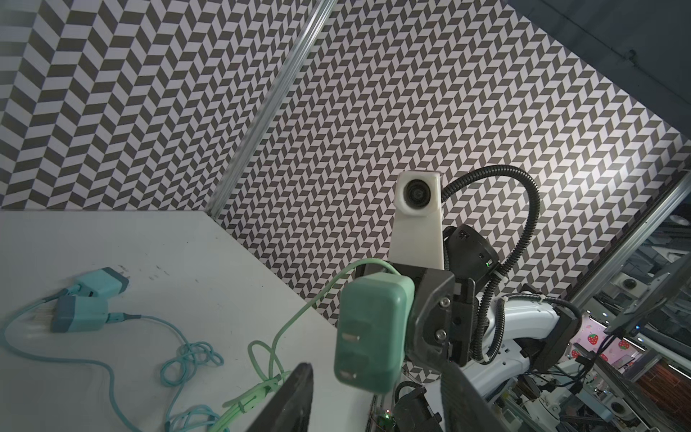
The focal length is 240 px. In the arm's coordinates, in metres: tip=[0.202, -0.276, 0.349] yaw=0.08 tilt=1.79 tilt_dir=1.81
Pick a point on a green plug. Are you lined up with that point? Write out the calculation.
Green plug: pixel (378, 296)
Spot straight below the gripper: below the image
Error right in the image ~ -0.012 m
Error up in the image ~ 0.014 m
Image right, in the arm's axes = (cos(yaw), sin(yaw)) = (cos(0.08), sin(0.08)) = (0.997, 0.080)
Image up, in the arm's axes = (-sin(yaw), cos(yaw)) = (-0.080, 0.997)
Move = error right * image right + error up * image up = -0.012 * (0.997, 0.080) + 0.014 * (-0.080, 0.997) = (-0.013, 0.013) m
Target = tip + move = (0.202, -0.276) + (-0.013, 0.013) = (0.189, -0.263) m
Length of the move = sqrt((-0.013)**2 + 0.013**2) = 0.018 m
Lined up (within 0.02 m)? 0.018 < 0.02, so yes
